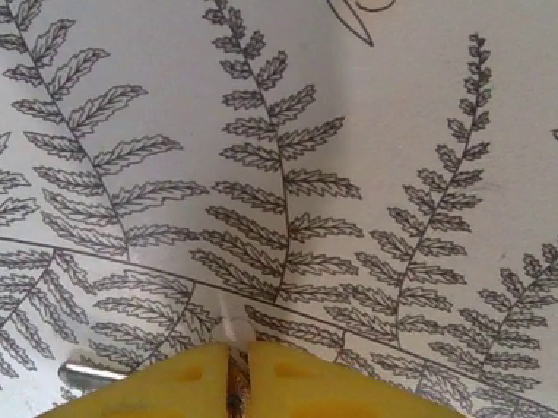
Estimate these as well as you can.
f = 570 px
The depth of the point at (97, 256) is 9.4 cm.
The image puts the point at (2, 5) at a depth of 8.2 cm.
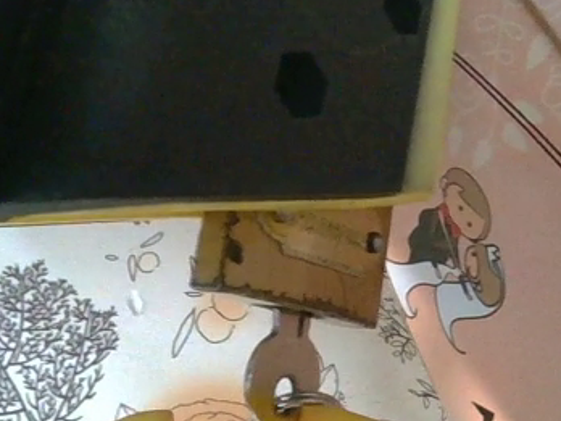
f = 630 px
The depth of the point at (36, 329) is 15.3 cm.
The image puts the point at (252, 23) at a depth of 4.8 cm.
